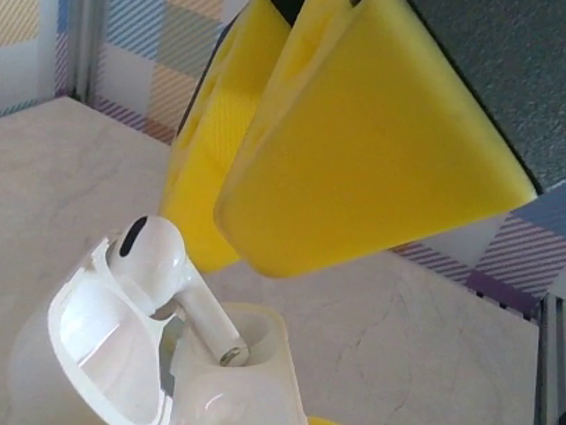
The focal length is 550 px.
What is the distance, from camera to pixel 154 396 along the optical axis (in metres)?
0.069

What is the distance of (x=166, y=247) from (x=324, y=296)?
50.5 cm

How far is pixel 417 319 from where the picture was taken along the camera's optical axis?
59.2 cm

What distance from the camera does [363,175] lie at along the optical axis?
0.072m

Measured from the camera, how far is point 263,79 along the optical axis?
122 millimetres

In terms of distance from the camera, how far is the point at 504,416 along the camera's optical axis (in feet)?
1.664

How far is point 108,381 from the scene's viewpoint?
0.065 meters

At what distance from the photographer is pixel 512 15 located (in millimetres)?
70

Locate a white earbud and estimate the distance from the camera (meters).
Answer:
(154, 255), 0.082 meters

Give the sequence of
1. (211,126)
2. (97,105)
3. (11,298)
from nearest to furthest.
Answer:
(211,126) < (11,298) < (97,105)

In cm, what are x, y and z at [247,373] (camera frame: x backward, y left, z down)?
(-8.1, 0.6, 2.4)

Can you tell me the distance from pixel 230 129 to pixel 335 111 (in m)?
0.051

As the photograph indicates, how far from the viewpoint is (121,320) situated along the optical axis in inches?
2.85

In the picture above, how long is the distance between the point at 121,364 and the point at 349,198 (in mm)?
37

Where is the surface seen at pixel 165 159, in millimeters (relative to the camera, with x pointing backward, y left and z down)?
(-723, 158, -70)

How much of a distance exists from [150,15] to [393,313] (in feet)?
1.739

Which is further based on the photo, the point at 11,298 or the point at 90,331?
the point at 11,298
